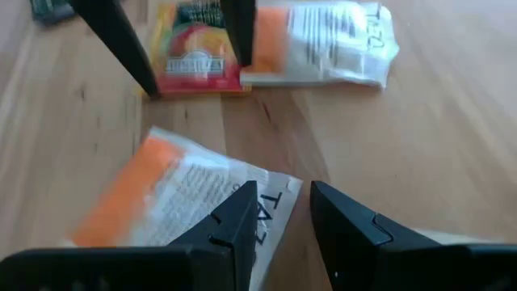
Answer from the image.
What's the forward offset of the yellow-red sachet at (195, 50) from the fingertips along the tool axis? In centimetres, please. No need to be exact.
6
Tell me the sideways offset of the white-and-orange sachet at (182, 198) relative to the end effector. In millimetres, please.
left 45
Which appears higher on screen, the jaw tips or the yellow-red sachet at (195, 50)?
the yellow-red sachet at (195, 50)
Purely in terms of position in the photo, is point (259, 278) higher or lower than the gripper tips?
lower
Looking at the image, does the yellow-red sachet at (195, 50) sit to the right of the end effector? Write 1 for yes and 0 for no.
0
